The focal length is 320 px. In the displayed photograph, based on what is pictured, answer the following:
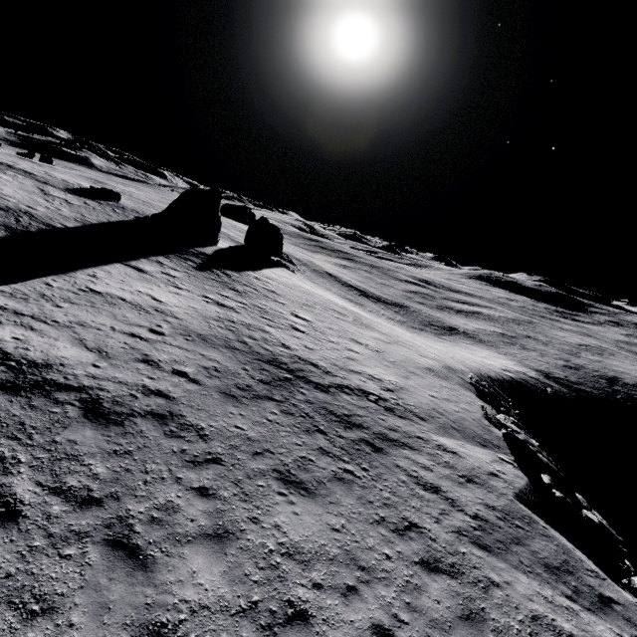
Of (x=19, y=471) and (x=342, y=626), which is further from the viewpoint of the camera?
(x=19, y=471)

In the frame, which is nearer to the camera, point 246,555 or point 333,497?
point 246,555

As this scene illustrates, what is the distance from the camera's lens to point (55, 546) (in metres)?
5.80

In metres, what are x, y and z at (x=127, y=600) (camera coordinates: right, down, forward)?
(-3.27, 4.84, 5.46)

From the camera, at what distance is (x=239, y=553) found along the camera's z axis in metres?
6.80

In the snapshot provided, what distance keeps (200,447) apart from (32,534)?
3.76 meters

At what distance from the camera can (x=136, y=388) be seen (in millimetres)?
10406

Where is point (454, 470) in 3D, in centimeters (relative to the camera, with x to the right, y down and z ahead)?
(515, 575, 1207)

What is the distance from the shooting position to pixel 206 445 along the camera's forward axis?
9.23 m

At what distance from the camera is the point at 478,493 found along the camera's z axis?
1123cm

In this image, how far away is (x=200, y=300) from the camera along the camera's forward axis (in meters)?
19.7

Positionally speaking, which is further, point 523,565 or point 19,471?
point 523,565

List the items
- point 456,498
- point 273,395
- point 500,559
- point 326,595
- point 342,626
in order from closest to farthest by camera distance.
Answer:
point 342,626 < point 326,595 < point 500,559 < point 456,498 < point 273,395

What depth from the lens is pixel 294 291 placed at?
3291cm

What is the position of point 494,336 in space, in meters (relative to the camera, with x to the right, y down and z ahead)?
(43.16, 4.52, 78.25)

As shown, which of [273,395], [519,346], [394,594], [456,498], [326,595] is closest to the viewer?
[326,595]

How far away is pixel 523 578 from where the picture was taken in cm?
855

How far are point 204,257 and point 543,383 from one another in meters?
55.7

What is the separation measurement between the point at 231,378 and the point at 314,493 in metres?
5.71

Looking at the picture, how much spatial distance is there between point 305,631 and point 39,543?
511 cm

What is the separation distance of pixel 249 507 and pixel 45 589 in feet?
12.6

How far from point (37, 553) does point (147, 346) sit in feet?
26.7

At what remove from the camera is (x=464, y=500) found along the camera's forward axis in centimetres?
1066
